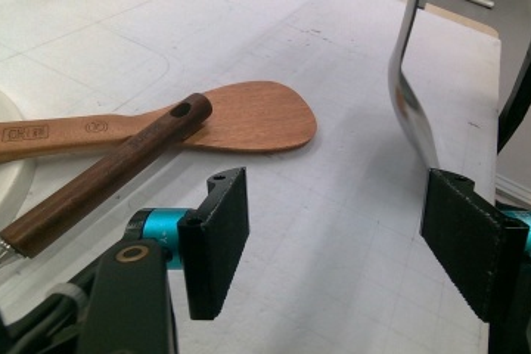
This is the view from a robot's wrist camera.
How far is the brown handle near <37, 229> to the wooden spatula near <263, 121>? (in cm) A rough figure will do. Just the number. 14
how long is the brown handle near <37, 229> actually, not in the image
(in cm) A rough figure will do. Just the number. 12
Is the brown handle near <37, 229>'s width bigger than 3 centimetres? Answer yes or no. no
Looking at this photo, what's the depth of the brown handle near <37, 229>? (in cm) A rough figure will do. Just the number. 14
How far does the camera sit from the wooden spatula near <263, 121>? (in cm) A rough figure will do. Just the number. 23
